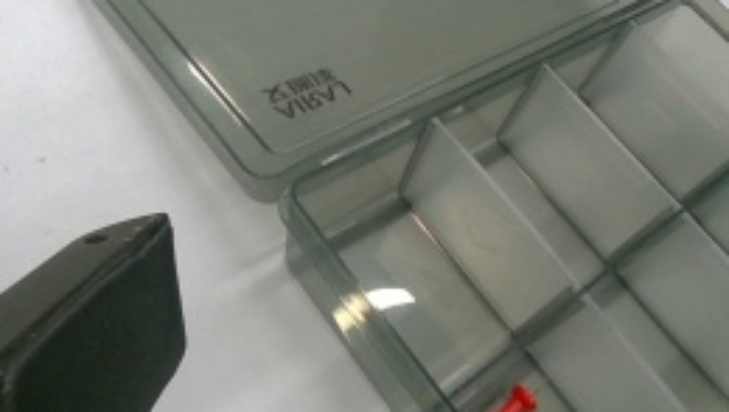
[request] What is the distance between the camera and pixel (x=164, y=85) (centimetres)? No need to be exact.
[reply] Around 20 centimetres.
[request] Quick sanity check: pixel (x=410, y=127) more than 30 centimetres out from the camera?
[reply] No.
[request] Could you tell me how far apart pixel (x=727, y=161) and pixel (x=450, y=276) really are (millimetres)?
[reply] Around 108 millimetres.
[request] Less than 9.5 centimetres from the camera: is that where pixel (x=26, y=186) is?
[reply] No.
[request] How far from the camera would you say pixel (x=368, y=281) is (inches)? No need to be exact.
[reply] Around 7 inches.
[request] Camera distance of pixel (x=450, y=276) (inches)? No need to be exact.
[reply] Around 8 inches.
